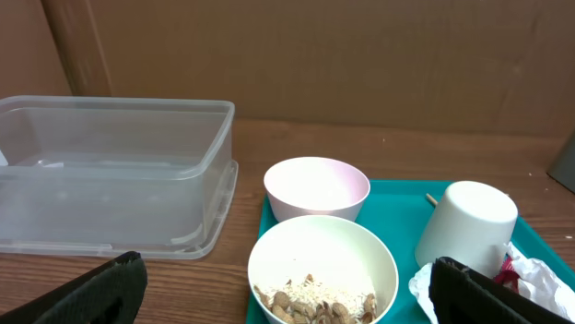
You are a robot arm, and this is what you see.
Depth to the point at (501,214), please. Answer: about 24.6 centimeters
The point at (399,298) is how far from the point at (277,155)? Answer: about 29.1 centimeters
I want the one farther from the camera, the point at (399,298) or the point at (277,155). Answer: the point at (277,155)
